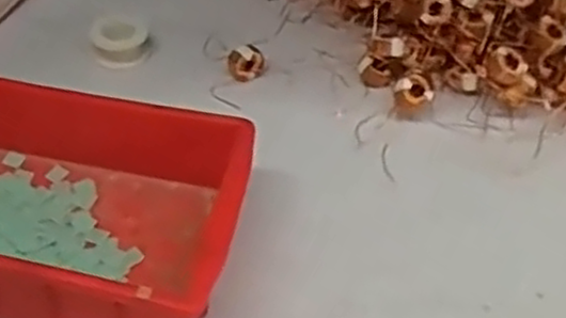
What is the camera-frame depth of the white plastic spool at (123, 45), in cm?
59.2
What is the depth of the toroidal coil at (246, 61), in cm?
57.8
